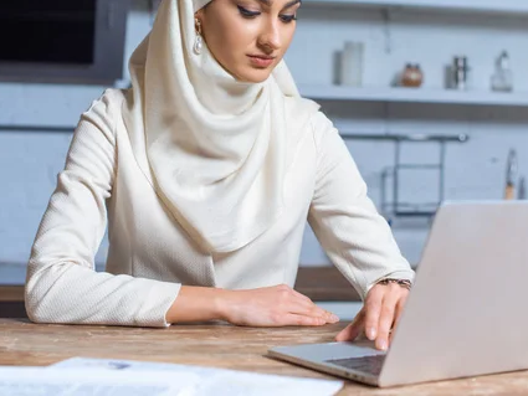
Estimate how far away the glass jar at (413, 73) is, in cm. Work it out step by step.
Endpoints: (411, 62), (411, 87)
Physical span ≈ 8.8 cm
Span in pixels = 87 - 62 = 25 px
Focal length ≈ 960 px
Depth = focal length · physical span / span in pixels = 960 · 8.8 / 25 = 337.9 cm
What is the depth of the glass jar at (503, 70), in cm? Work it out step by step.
Endpoints: (502, 50), (502, 91)
Physical span ≈ 15.2 cm
Span in pixels = 91 - 50 = 41 px
Depth = focal length · physical span / span in pixels = 960 · 15.2 / 41 = 355.9 cm
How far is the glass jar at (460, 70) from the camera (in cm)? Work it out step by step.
Endpoints: (460, 55), (460, 90)
Physical span ≈ 12.6 cm
Span in pixels = 90 - 55 = 35 px
Depth = focal length · physical span / span in pixels = 960 · 12.6 / 35 = 345.6 cm
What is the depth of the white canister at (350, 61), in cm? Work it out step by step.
Endpoints: (353, 41), (351, 86)
Physical span ≈ 16.1 cm
Span in pixels = √((353 - 351)² + (86 - 41)²) = 45 px
Depth = focal length · physical span / span in pixels = 960 · 16.1 / 45 = 343.5 cm
